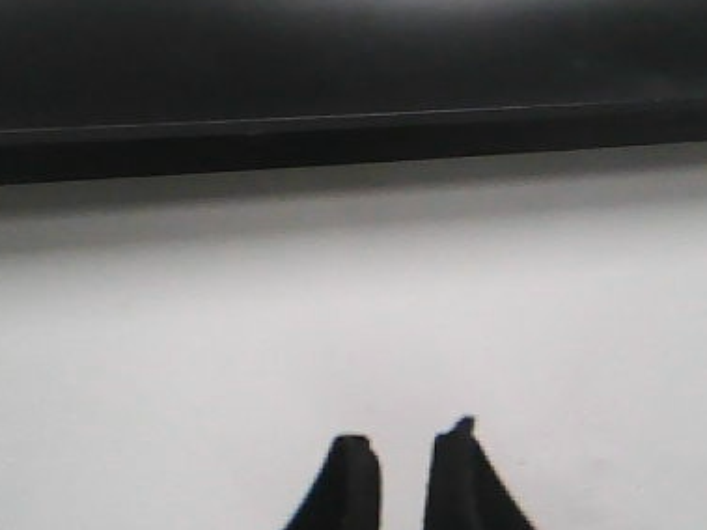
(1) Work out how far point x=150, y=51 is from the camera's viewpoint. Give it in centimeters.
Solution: 39.5 centimeters
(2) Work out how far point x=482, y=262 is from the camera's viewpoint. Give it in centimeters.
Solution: 50.9 centimeters
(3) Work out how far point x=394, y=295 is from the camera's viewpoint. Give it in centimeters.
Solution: 49.9 centimeters
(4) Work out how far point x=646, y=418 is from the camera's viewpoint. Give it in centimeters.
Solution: 55.5 centimeters
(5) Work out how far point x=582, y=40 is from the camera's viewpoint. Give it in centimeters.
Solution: 44.8 centimeters
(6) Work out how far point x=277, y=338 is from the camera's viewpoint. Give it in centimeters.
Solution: 48.8 centimeters
